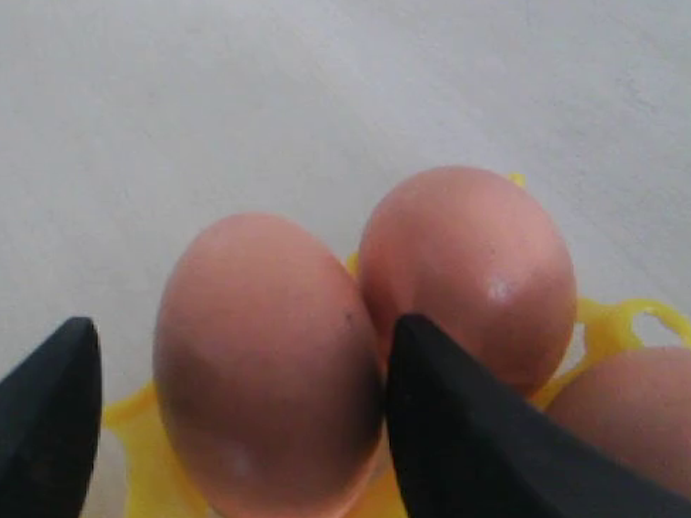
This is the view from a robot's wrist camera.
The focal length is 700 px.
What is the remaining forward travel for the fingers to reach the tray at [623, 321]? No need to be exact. 6 cm more.
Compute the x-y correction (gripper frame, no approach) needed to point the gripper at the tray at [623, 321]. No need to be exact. It's 10 cm to the right and 3 cm down.
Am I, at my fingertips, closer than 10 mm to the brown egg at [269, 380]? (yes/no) No.
